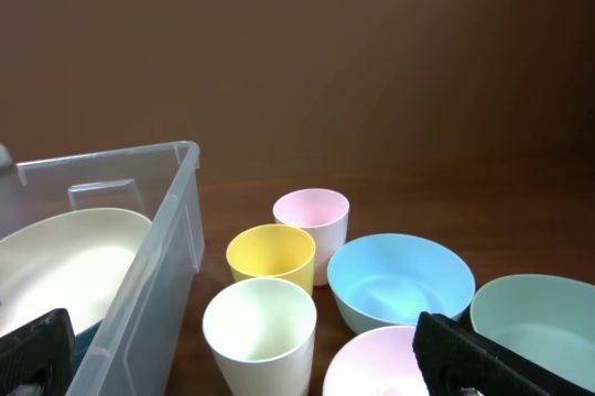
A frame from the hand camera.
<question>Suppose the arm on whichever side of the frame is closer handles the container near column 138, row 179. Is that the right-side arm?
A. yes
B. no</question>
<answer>B.</answer>
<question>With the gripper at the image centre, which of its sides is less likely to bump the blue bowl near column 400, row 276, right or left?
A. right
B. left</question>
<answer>B.</answer>
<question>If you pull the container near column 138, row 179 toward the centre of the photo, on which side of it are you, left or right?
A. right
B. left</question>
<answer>A.</answer>
